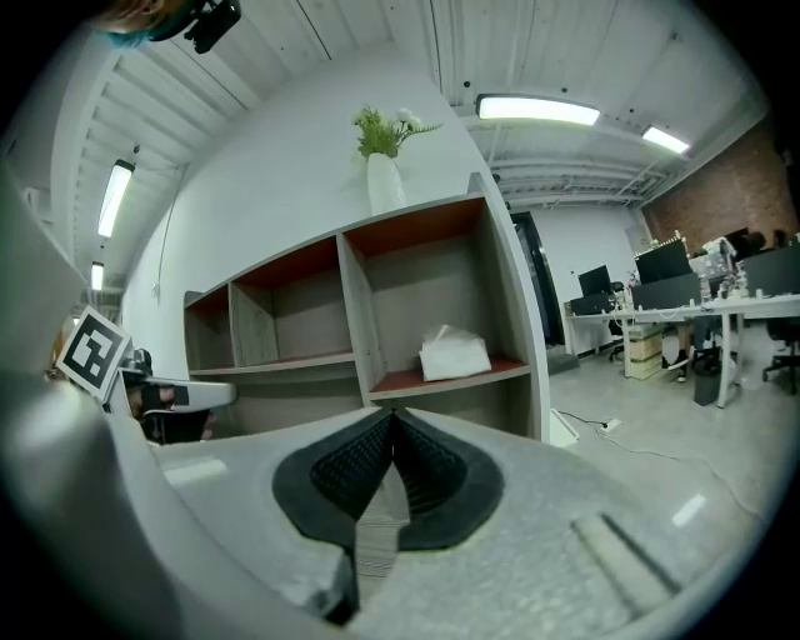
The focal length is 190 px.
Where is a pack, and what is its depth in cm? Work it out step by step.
Location: (454, 353)
Edges: (419, 356), (485, 345)
Span in pixels = √((485 − 419)² + (356 − 345)²) = 67 px
Physical span ≈ 10.2 cm
Distance = focal length × physical span ÷ span in pixels = 190 × 10.2 ÷ 67 = 28.9 cm
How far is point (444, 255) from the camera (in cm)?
39.1
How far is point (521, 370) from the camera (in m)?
0.23
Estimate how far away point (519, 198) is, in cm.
255.5
